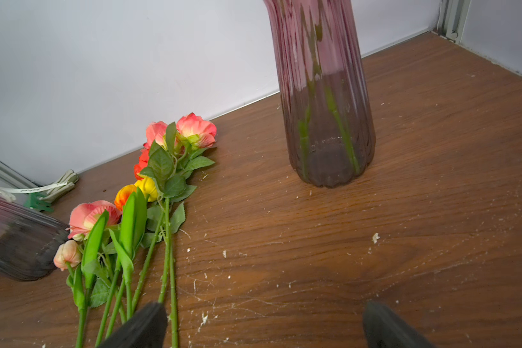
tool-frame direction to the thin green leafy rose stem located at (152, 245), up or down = down
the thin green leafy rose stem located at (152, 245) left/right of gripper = left
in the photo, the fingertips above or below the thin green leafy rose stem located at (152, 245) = below
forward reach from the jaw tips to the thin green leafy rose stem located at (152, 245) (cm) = 18.5
